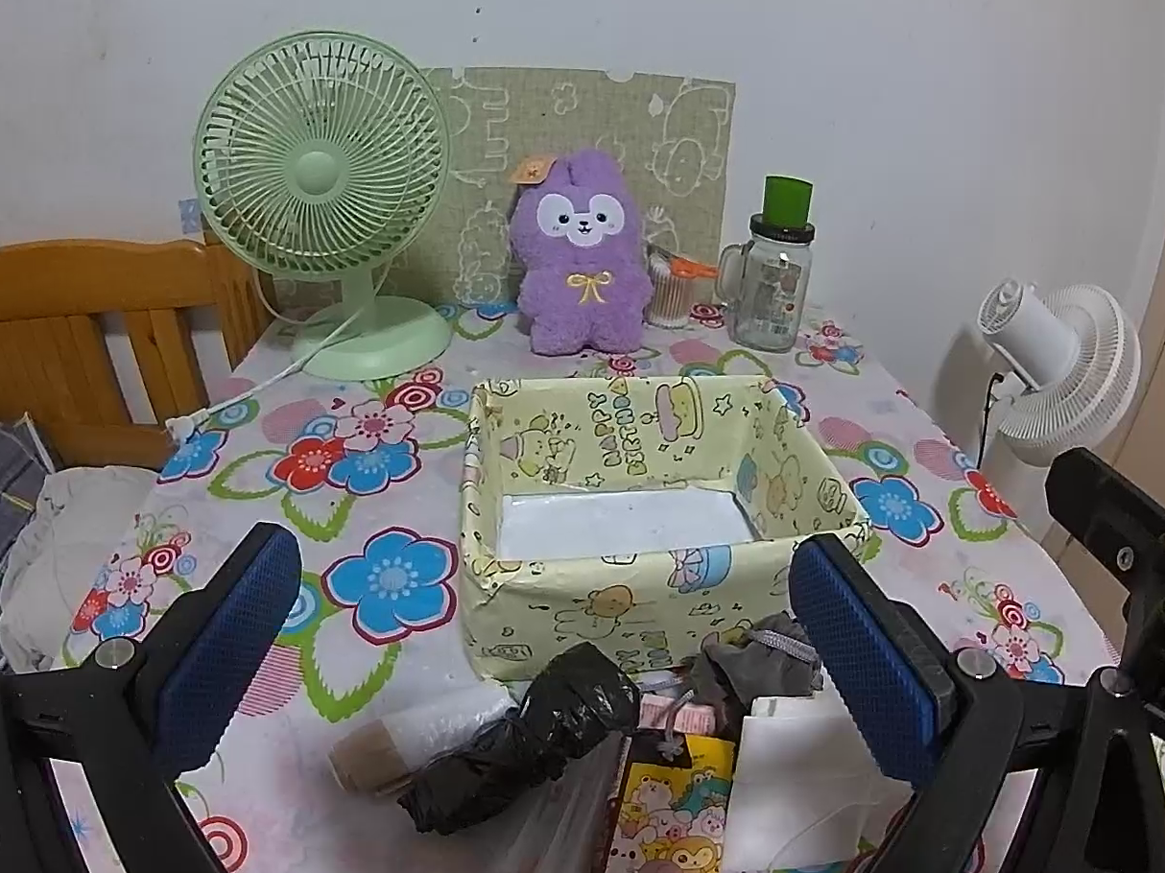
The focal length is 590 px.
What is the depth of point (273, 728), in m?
0.238
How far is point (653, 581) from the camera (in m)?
0.232
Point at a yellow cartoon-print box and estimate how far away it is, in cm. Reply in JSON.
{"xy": [542, 436], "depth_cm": 37.3}
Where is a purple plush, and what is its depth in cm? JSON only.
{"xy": [574, 232], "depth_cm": 58.7}
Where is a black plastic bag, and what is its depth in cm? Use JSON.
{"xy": [580, 699], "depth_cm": 21.9}
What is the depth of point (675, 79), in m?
0.611
